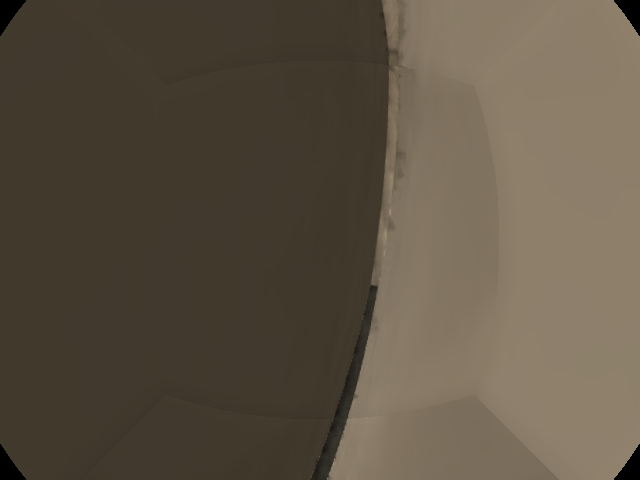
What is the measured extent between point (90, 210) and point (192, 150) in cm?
4.7

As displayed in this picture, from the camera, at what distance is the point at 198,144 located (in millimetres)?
79

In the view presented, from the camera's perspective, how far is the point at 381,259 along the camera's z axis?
8.593 ft

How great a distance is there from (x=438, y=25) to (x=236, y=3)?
110mm

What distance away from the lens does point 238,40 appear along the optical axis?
0.256 ft

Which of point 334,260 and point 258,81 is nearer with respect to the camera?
point 258,81

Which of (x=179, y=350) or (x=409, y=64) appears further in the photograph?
(x=409, y=64)

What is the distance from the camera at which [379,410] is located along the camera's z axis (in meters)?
0.141

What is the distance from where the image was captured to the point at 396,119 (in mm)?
1958

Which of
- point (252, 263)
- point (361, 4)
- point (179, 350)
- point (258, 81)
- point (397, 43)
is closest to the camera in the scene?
point (179, 350)

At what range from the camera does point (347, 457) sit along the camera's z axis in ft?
0.818

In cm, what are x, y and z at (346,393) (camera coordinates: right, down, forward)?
(20.3, 117.6, 147.1)

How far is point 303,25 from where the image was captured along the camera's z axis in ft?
0.427

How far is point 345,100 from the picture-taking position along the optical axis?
29.4 cm

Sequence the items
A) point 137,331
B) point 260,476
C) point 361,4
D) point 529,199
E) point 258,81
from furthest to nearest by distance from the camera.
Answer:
point 361,4
point 260,476
point 258,81
point 137,331
point 529,199

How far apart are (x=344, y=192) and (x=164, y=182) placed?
326 millimetres

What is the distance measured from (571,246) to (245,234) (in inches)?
5.16

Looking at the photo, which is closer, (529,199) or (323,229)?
(529,199)

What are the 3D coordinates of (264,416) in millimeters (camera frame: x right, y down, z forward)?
(-55, 174, 174)

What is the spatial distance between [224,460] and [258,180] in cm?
21.0

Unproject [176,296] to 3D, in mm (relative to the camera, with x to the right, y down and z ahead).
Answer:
(-59, 23, 79)

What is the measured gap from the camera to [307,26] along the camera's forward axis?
13.6 centimetres

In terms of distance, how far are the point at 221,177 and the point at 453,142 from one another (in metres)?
0.104
